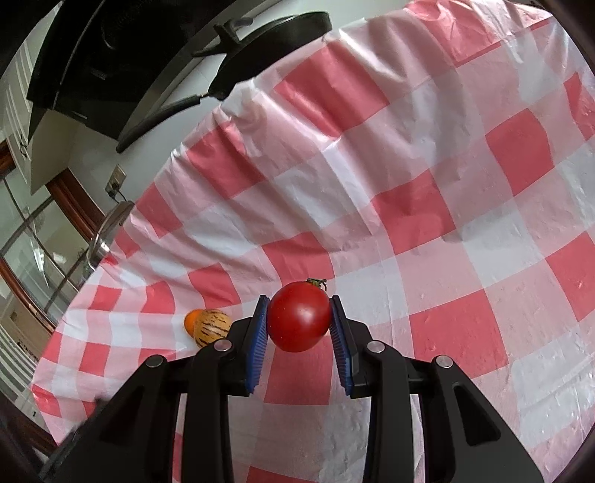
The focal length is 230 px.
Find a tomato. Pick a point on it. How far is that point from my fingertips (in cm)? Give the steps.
Where the fingertips would meet: at (300, 310), depth ≈ 12.9 cm
Tomato: at (299, 316), depth ≈ 10.2 cm
Ahead = object depth − fingertip depth = 10.2 − 12.9 = -2.7 cm
Right of the fingertips ≈ 0.0 cm
Down from the fingertips ≈ -0.5 cm
Distance = √(ahead² + right² + down²) = √((-2.7)² + 0.0² + (-0.5)²) = 2.7 cm
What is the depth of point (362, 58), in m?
0.10
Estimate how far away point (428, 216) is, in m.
0.16
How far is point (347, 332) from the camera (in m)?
0.09
